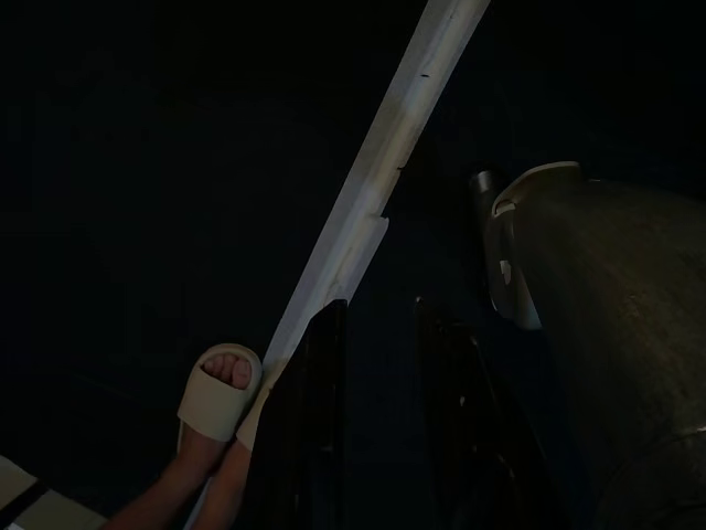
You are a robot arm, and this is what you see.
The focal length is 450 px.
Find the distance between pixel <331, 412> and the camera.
72 millimeters
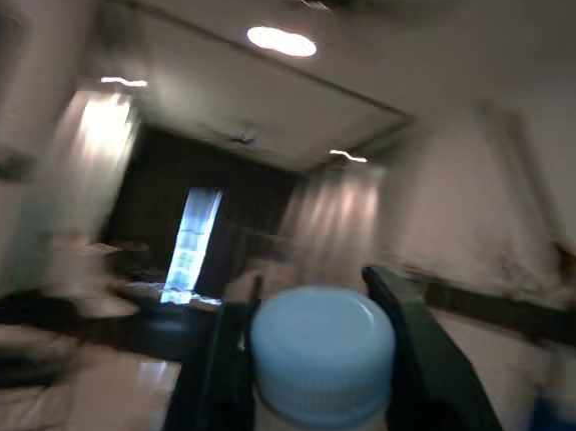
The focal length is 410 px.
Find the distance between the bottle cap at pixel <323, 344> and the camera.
74 millimeters
